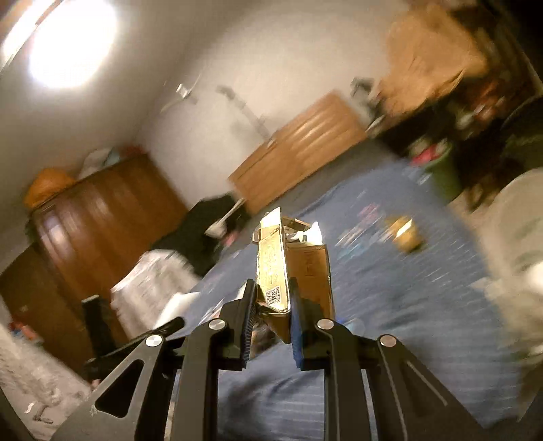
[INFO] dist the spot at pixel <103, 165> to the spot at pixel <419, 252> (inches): 118
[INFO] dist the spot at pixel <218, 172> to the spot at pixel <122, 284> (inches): 64
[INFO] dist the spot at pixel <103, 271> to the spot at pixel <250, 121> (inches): 84
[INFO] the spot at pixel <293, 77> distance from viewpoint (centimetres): 158
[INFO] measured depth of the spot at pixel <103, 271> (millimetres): 1532
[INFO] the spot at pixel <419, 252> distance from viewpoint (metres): 0.29
